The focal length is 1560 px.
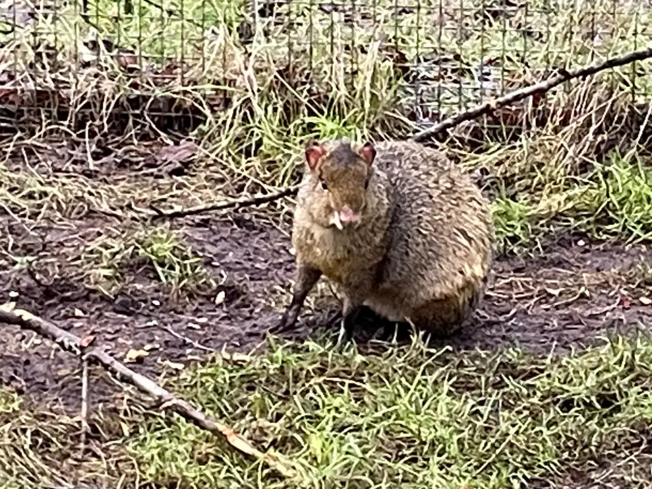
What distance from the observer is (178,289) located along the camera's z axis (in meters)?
5.59

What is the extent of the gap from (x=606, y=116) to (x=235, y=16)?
5.89ft

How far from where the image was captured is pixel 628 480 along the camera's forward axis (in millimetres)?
4287

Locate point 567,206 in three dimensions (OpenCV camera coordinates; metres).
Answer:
(1.00, -0.16, 6.45)

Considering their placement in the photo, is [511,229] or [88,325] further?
[511,229]

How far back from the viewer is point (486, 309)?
5.56m

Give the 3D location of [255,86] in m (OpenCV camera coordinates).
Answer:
(-0.31, -0.70, 6.98)

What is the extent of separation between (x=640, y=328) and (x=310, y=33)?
2.46 meters

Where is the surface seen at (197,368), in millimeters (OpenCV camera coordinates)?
(-399, 385, 4851)

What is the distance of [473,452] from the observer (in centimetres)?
435

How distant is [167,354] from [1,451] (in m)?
0.98

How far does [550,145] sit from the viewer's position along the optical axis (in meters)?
6.79

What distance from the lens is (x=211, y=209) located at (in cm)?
581

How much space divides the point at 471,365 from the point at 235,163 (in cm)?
214

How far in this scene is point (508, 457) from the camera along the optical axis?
4.34 m

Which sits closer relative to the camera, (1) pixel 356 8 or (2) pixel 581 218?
(2) pixel 581 218

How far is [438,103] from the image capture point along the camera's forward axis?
7.11m

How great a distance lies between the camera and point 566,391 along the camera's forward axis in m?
4.73

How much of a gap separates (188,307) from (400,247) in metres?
0.83

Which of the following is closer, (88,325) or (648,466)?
(648,466)

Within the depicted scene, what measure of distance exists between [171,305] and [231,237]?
2.43 feet

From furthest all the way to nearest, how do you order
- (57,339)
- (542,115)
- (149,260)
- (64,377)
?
(542,115)
(149,260)
(64,377)
(57,339)

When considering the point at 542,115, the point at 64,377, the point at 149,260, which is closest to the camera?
the point at 64,377
